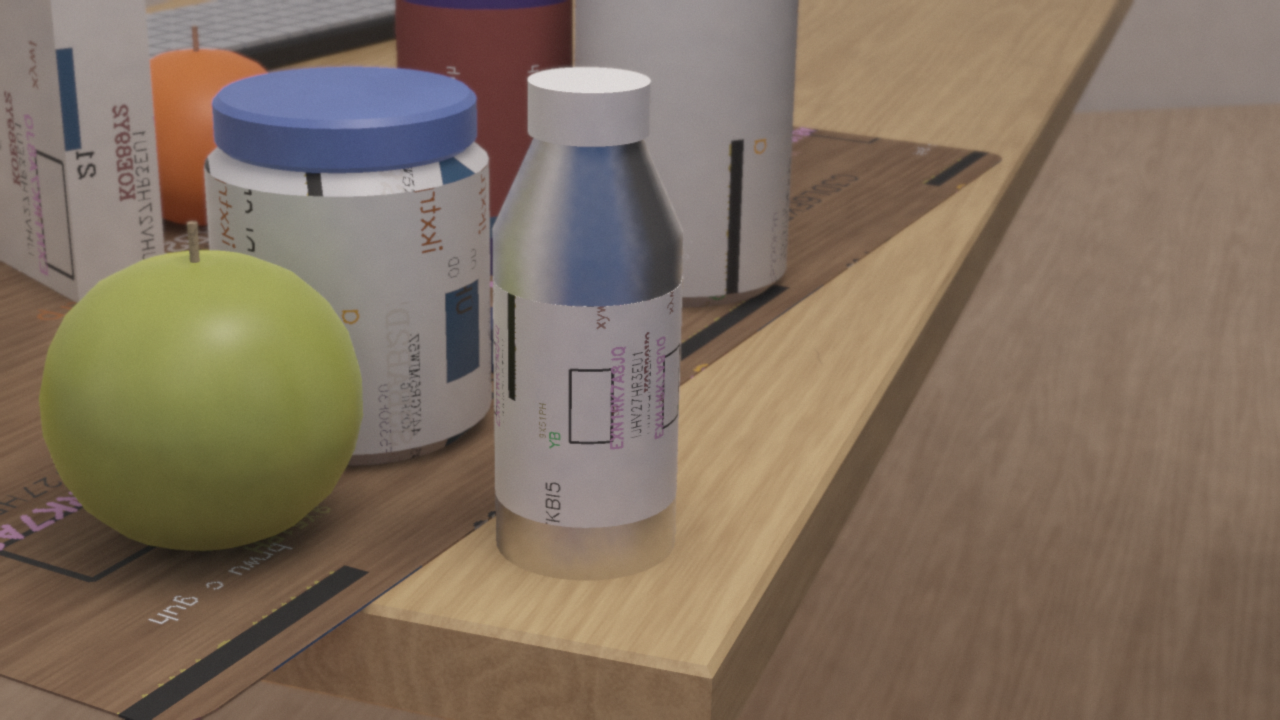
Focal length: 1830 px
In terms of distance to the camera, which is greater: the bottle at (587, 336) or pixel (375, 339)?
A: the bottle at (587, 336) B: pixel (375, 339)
B: pixel (375, 339)
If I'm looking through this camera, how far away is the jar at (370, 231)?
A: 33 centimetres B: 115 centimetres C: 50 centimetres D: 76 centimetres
C: 50 centimetres
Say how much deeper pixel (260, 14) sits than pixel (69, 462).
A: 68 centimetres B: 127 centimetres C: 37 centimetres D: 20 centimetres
A: 68 centimetres
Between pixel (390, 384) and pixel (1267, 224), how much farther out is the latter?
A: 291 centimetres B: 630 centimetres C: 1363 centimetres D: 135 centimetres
A: 291 centimetres
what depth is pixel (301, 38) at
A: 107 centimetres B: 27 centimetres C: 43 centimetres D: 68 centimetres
A: 107 centimetres
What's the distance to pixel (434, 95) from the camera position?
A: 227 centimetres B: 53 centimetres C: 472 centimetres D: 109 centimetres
B: 53 centimetres
